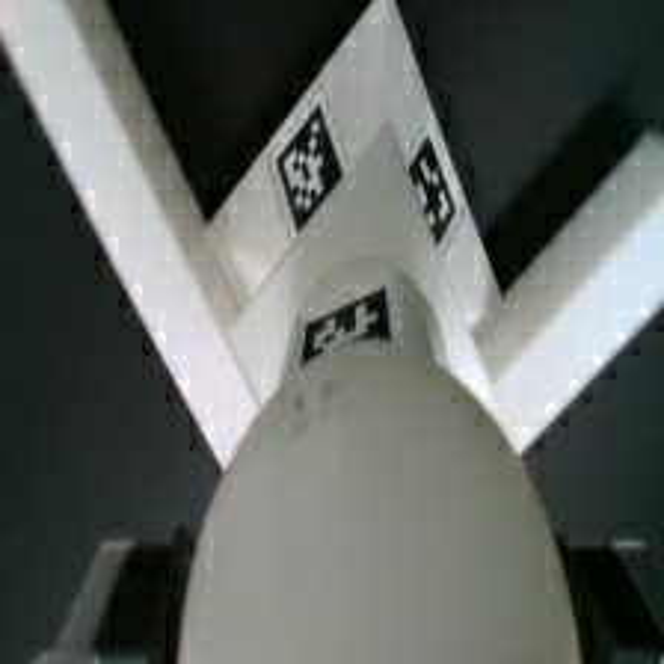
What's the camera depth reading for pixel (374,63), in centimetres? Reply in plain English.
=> Roughly 16.4 cm.
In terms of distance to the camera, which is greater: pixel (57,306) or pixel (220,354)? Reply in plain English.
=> I'd go with pixel (57,306).
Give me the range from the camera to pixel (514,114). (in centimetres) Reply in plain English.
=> The depth is 18.2 cm.
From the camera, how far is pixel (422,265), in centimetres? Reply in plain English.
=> Somewhere near 12.9 cm.
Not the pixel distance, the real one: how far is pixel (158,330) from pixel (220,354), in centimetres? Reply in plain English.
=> Just about 2.2 cm.
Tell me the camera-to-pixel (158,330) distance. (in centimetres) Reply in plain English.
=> It's 16.3 cm away.
